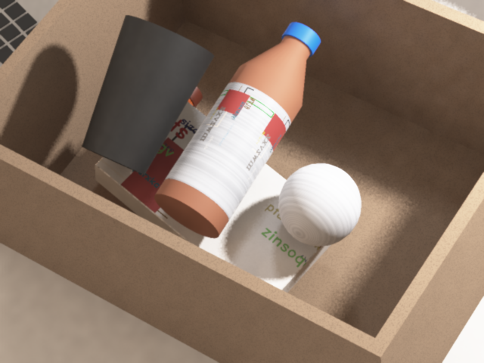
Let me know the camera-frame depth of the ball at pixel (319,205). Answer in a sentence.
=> The picture puts the ball at pixel (319,205) at a depth of 3.9ft.
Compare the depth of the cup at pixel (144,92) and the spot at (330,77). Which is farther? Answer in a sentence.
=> Between the cup at pixel (144,92) and the spot at (330,77), the object deeper in the scene is the spot at (330,77).
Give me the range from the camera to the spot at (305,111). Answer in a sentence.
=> From the lens, the spot at (305,111) is about 4.5ft away.
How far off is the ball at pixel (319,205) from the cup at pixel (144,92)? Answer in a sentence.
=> The real-world distance between the cup at pixel (144,92) and the ball at pixel (319,205) is approximately 0.5ft.
